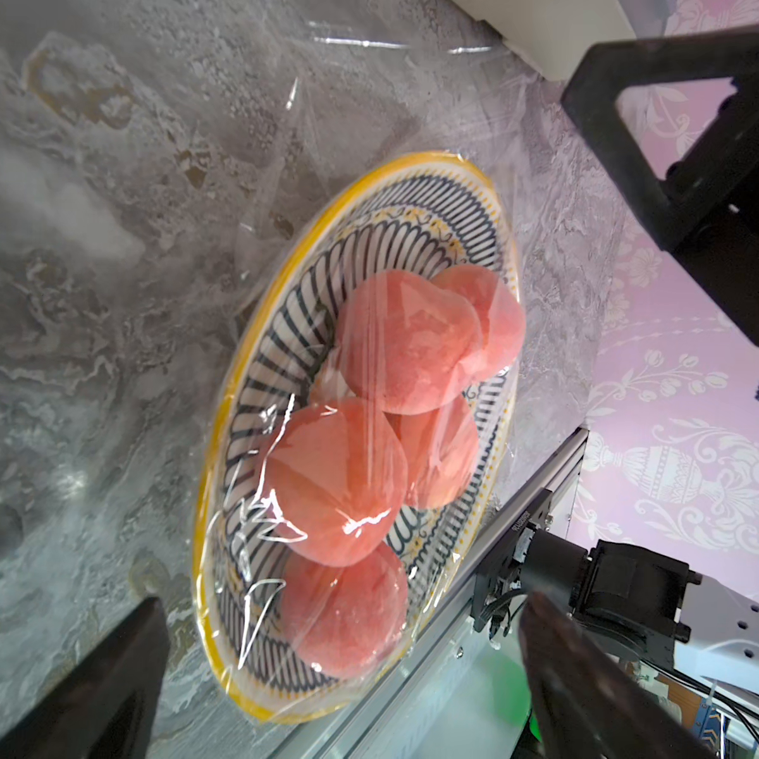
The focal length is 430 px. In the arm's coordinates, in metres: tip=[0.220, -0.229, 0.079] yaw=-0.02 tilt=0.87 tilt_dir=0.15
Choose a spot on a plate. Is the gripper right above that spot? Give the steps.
Plate: pixel (420, 219)
Going straight down, the gripper lands at: (240, 533)
Error right in the image ≈ 0.095 m
Error up in the image ≈ 0.076 m
Image right, in the arm's axes = (cos(yaw), sin(yaw)) = (cos(-0.02), sin(-0.02)) = (1.000, -0.020)
Image up, in the arm's axes = (-sin(yaw), cos(yaw)) = (0.020, 1.000)
Move = error right × image right + error up × image up = 0.095 × (1.000, -0.020) + 0.076 × (0.020, 1.000) = (0.097, 0.074) m
Goal = tip + move = (0.220, -0.229) + (0.097, 0.074) = (0.317, -0.155) m
Length of the move = √(0.097² + 0.074²) = 0.122 m
Lined up (within 0.02 m)? 0.122 ≥ 0.02, so no
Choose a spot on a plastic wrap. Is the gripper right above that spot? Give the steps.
Plastic wrap: pixel (365, 407)
Going straight down, the gripper lands at: (240, 533)
Error right in the image ≈ 0.041 m
Error up in the image ≈ 0.025 m
Image right, in the arm's axes = (cos(yaw), sin(yaw)) = (cos(-0.02), sin(-0.02)) = (1.000, -0.020)
Image up, in the arm's axes = (-sin(yaw), cos(yaw)) = (0.020, 1.000)
Move = error right × image right + error up × image up = 0.041 × (1.000, -0.020) + 0.025 × (0.020, 1.000) = (0.042, 0.024) m
Goal = tip + move = (0.220, -0.229) + (0.042, 0.024) = (0.262, -0.205) m
Length of the move = √(0.042² + 0.024²) = 0.048 m
Lined up (within 0.02 m)? 0.048 ≥ 0.02, so no
